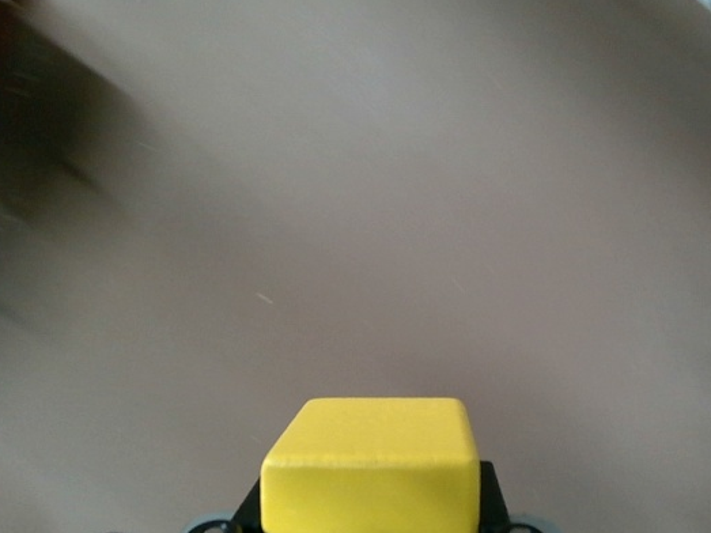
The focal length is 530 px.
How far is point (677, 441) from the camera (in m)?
0.497
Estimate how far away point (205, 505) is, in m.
0.551
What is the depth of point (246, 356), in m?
0.526
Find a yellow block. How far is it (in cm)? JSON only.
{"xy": [371, 479], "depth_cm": 12.3}
